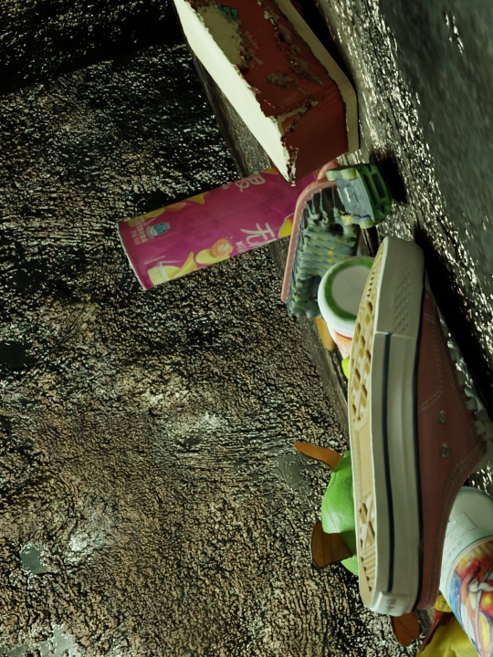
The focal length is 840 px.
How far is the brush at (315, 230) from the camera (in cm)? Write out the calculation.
Edge pixels: (334, 162), (308, 318)
Physical size across the view ≈ 14.0 cm
Apparent size = √((334 − 308)² + (318 − 162)²) = 158 px
Depth = focal length × physical size ÷ apparent size = 840 × 14.0 ÷ 158 = 74.4 cm
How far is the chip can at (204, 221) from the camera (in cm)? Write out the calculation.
Edge pixels: (124, 249), (312, 180)
Physical size across the view ≈ 19.4 cm
Apparent size = √((312 − 124)² + (249 − 180)²) = 200 px
Depth = focal length × physical size ÷ apparent size = 840 × 19.4 ÷ 200 = 81.5 cm
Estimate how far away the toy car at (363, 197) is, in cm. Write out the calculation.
Edge pixels: (352, 164), (371, 227)
Physical size across the view ≈ 4.5 cm
Apparent size = √((371 − 352)² + (227 − 164)²) = 66 px
Depth = focal length × physical size ÷ apparent size = 840 × 4.5 ÷ 66 = 57.3 cm
